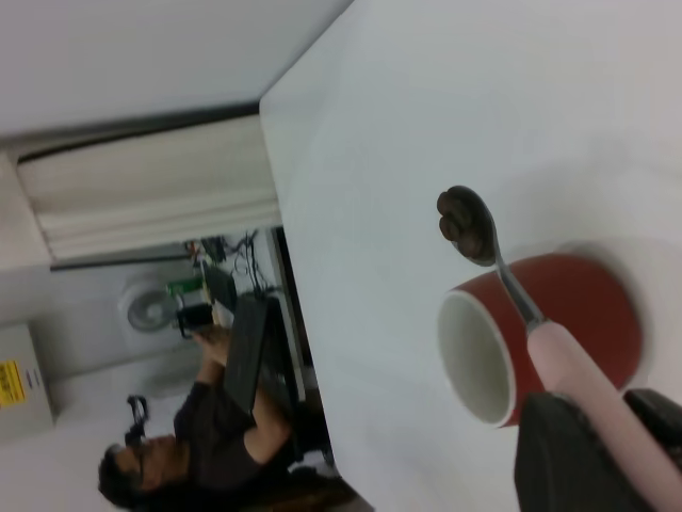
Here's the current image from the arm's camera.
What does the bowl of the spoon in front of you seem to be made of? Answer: Shiny metal
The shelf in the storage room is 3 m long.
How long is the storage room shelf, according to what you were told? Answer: 3 m
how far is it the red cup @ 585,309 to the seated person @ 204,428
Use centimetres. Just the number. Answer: 189.6
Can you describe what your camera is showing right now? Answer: A spoon holding some small brown pieces is held over a white surface near a mug lying on its side, with a person and some equipment in the background.
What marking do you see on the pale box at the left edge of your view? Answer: It has a yellow label with dark markings on it.
